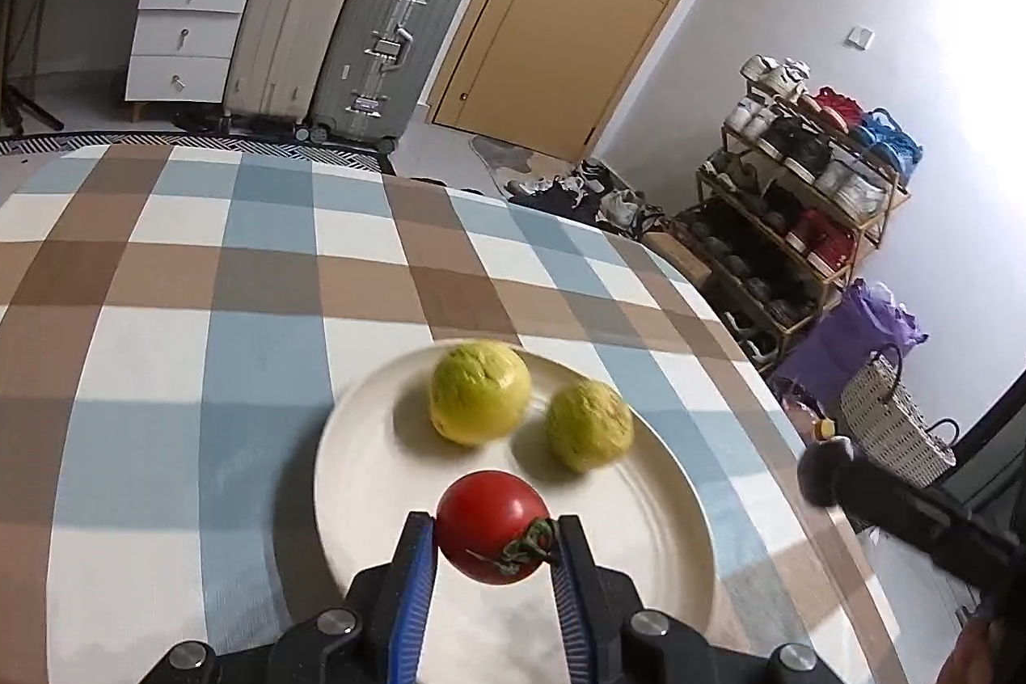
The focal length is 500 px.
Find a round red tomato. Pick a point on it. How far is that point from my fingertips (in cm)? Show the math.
Where the fingertips would meet: at (493, 529), depth ≈ 13.1 cm
Round red tomato: at (491, 538), depth ≈ 11.6 cm
Forward = object depth - fingertip depth = 11.6 - 13.1 = -1.5 cm
Right of the fingertips ≈ -0.1 cm
Down from the fingertips ≈ -0.2 cm
Total distance = √(forward² + right² + down²) = √((-1.5)² + (-0.1)² + (-0.2)²) = 1.5 cm
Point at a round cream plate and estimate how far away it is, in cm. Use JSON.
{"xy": [677, 540], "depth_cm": 24.2}
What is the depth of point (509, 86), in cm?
203.4
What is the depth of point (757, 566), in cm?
27.5
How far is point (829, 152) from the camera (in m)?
1.160
